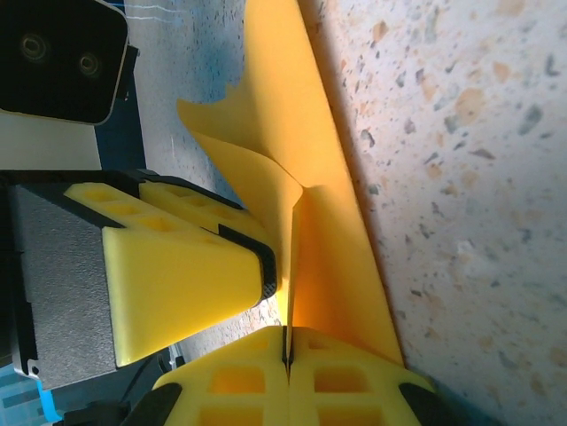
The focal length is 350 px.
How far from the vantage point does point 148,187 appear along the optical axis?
0.128 metres

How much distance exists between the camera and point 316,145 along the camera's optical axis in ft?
0.266

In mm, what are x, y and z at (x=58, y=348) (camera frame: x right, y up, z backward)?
(-61, -35, -92)

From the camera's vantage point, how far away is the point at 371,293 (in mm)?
74

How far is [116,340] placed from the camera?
3.20 inches

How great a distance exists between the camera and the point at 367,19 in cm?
6.6

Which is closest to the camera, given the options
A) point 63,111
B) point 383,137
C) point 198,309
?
point 383,137

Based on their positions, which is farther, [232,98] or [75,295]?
[232,98]

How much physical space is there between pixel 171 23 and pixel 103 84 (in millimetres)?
136

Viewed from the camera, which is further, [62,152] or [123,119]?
[123,119]

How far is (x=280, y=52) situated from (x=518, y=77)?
0.059 meters

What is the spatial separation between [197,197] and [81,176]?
0.139 feet

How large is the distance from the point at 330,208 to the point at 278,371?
0.037 metres

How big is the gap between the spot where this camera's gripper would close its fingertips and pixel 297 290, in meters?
0.015

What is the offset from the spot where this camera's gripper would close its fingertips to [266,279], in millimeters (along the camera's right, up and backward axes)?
(-7, 17, -8)

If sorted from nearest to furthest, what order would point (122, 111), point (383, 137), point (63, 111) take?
1. point (383, 137)
2. point (63, 111)
3. point (122, 111)

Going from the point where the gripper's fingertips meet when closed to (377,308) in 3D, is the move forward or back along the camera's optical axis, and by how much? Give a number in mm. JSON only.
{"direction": "back", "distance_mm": 19}

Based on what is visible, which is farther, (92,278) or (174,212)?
(174,212)

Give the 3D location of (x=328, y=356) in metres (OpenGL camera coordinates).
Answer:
(0.009, -0.029, -0.072)

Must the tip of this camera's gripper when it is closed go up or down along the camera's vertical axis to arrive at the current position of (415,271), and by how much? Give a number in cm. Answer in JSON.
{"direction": "up", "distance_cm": 2.5}

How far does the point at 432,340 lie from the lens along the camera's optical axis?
2.47 inches

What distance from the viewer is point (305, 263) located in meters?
0.095

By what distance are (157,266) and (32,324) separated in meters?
0.057

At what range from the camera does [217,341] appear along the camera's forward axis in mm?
249

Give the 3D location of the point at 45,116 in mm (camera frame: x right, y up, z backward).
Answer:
(-82, 34, -118)

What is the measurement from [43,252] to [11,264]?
2.2 centimetres

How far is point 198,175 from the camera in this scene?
22.6cm
